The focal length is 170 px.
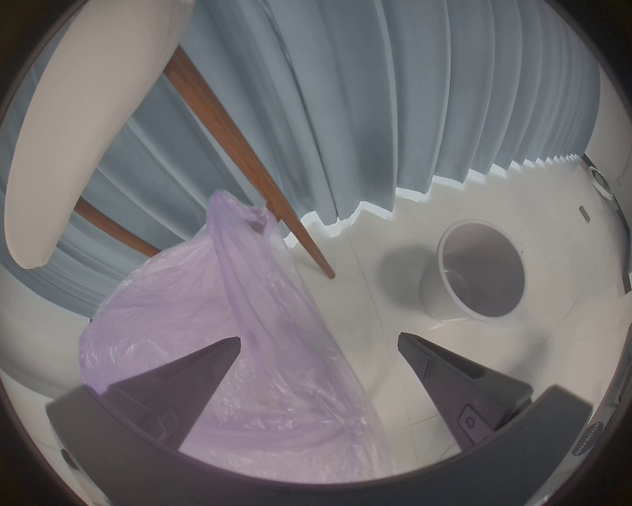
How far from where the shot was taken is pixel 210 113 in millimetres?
122

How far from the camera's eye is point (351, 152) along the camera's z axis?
481 mm

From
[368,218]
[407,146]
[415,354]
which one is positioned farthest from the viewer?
[368,218]

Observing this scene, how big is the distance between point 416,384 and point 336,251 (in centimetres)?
51.5

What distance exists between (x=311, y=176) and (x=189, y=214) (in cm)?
45.2

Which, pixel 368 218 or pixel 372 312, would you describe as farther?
pixel 368 218

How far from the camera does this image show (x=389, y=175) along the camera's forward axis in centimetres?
48.0

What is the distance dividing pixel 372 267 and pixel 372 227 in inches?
6.54

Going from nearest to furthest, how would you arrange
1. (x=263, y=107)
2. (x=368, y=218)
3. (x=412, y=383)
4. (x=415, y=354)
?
(x=415, y=354)
(x=263, y=107)
(x=412, y=383)
(x=368, y=218)

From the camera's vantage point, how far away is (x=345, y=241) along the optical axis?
0.646 meters

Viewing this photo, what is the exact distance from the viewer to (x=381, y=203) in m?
0.615

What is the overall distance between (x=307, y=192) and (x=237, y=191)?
0.243 metres

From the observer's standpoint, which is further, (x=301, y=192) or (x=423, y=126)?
(x=301, y=192)

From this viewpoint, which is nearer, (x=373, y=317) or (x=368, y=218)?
(x=373, y=317)

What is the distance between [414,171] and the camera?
0.556 meters

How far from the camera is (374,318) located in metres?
0.493

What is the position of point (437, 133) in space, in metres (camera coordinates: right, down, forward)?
(0.381, -0.373, 0.388)

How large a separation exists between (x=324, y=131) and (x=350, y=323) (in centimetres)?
54.3

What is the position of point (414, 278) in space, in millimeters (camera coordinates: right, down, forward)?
(328, 84, 511)

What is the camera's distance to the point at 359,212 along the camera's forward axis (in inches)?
27.20

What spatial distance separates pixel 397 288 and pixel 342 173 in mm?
402

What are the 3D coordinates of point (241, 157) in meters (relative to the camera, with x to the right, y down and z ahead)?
(-0.087, -0.112, 0.175)

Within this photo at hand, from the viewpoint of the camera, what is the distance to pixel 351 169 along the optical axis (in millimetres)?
519
